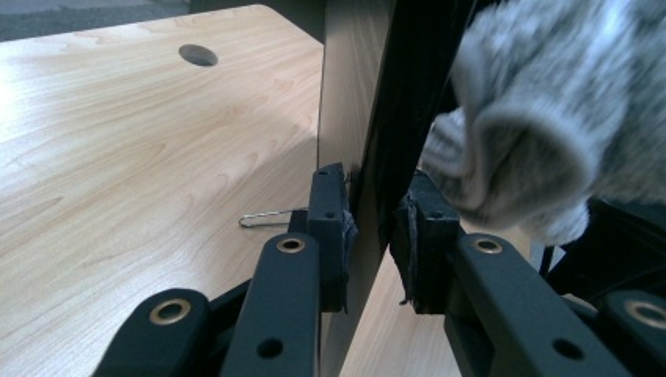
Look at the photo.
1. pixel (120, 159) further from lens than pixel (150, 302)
Yes
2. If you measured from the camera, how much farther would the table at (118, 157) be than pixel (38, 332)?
9.7 centimeters
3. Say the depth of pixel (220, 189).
32.3 centimeters
